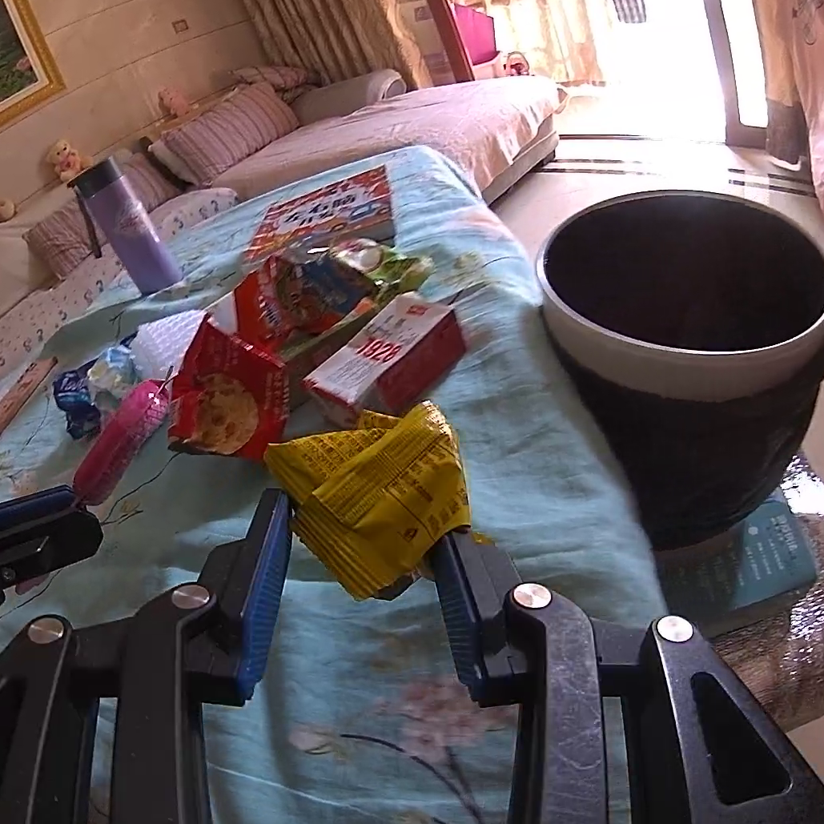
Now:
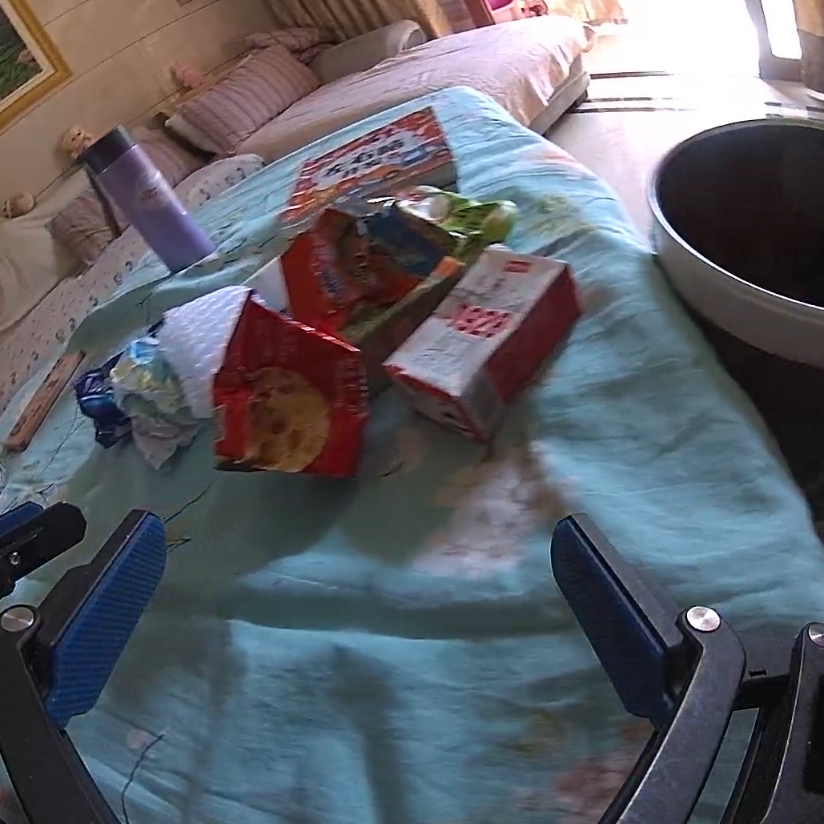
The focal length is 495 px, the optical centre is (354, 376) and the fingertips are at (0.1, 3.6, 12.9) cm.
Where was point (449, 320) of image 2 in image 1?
[359, 349]
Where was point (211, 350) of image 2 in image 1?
[172, 358]
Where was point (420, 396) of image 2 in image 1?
[329, 405]
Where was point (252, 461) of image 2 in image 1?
[196, 443]
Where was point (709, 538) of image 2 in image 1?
[531, 513]
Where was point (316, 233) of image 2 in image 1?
[263, 273]
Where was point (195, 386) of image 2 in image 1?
[157, 385]
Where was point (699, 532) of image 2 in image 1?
[524, 508]
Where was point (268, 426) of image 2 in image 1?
[210, 419]
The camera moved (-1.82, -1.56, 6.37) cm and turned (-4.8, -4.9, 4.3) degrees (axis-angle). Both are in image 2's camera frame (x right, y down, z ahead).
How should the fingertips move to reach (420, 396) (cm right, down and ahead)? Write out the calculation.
In image 1: (329, 405)
Lens distortion: small
Corrected for the turn = (329, 405) rotated by (4.8, 4.9, -4.3) degrees = (372, 364)
Disparity in x = 372 − 420 = -48 px
Pixels from centre = 372 − 354 = 18 px
Depth = (focal length × move right − pixels from centre × move ahead) / disparity = (495 × (-1.82) − 18 × 6.37) / (-48) = (-900.9 − 114.66) / (-48) = -1015.56 / (-48) = 21.2 cm
Right of the camera = (x − centre x) × depth / focal length = (420 − 354) × 21.2 / 495 = 2.8 cm
Down from the camera = (y − centre y) × depth / focal length = (396 − 376) × 21.2 / 495 = 0.9 cm
Offset = (right, down, depth) − fingertips = (2.8, 0.9, 21.2) − (0.1, 3.6, 12.9) = (2.7, -2.7, 8.3) cm
Between the fingers? no
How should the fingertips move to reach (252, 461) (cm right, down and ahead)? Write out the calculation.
In image 1: (196, 443)
Lens distortion: small
Corrected for the turn = (196, 443) rotated by (4.8, 4.9, -4.3) degrees = (246, 410)
Disparity in y = 410 − 461 = -51 px
Pixels from centre = 410 − 376 = 34 px
Depth = (focal length × move down − pixels from centre × move ahead) / disparity = (495 × (-1.56) − 34 × 6.37) / (-51) = (-772.2 − 216.58) / (-51) = -988.78 / (-51) = 19.4 cm
Right of the camera = (x − centre x) × depth / focal length = (252 − 354) × 19.4 / 495 = -4.0 cm
Down from the camera = (y − centre y) × depth / focal length = (461 − 376) × 19.4 / 495 = 3.3 cm
Offset = (right, down, depth) − fingertips = (-4.0, 3.3, 19.4) − (0.1, 3.6, 12.9) = (-4.1, -0.3, 6.5) cm
Between the fingers? no
